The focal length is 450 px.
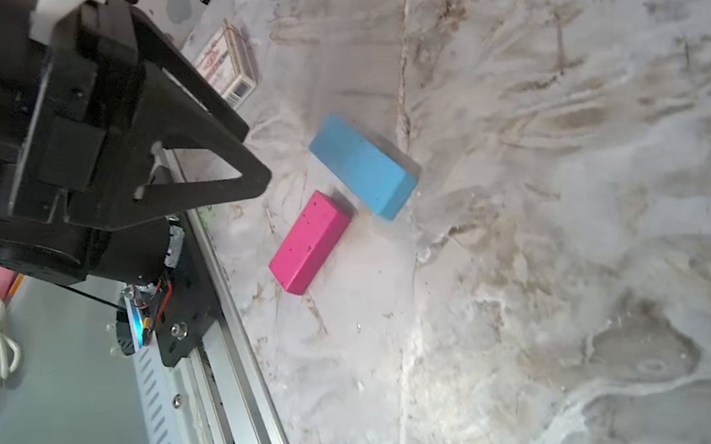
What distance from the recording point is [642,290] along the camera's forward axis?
0.177 m

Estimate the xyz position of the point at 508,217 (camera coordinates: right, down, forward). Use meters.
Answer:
(0.076, -0.002, 0.222)

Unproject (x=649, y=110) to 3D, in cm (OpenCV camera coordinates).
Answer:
(12.9, -4.5, 19.7)

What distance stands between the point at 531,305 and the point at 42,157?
0.204m

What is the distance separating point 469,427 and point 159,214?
0.171 m

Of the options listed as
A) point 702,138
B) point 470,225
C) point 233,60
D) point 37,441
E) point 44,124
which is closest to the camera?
point 44,124

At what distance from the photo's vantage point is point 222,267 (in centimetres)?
36.3

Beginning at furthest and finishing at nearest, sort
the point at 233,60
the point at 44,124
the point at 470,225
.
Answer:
the point at 233,60 → the point at 470,225 → the point at 44,124

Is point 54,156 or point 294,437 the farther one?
point 294,437

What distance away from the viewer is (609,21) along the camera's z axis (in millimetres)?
221

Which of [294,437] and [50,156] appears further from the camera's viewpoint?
[294,437]

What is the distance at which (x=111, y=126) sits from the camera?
170 millimetres

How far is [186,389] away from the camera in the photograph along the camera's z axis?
0.342m

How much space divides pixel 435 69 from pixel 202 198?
0.521 feet

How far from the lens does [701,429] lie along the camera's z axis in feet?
0.501

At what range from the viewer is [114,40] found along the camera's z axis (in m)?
0.178

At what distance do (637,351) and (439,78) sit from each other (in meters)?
0.176

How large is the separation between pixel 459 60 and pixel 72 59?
7.86 inches

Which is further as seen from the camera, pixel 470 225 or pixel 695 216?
pixel 470 225

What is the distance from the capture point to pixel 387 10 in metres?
0.327

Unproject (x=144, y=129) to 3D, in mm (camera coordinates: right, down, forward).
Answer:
(-82, -33, 178)

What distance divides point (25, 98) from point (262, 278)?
0.608 feet

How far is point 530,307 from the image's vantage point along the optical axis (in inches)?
7.97
